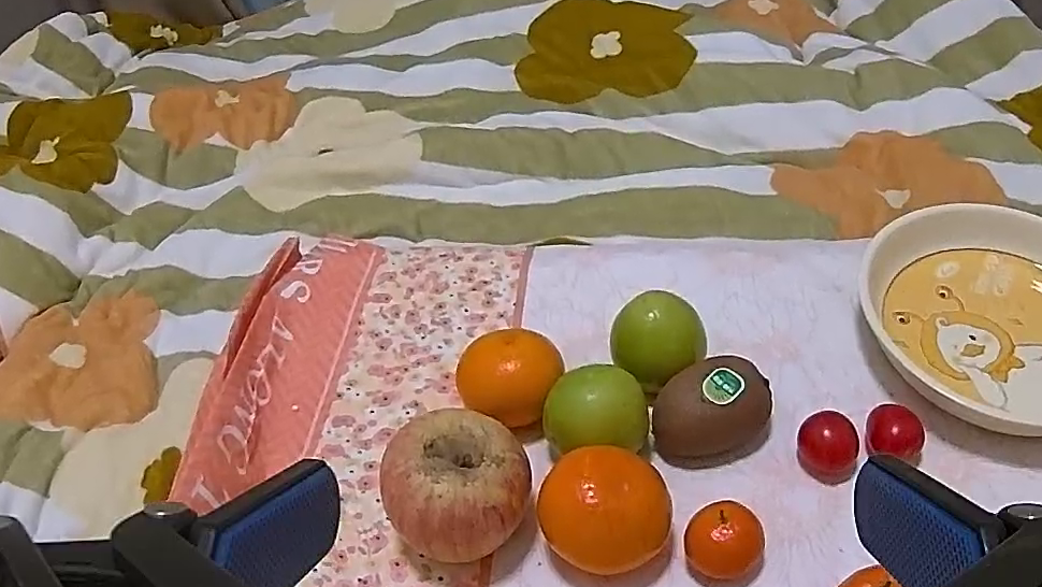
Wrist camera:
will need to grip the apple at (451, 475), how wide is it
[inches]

2.7 in

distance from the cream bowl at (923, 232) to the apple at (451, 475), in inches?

13.7 in

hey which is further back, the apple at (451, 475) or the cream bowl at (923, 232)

The cream bowl

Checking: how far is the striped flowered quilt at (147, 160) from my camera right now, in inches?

38.7 in

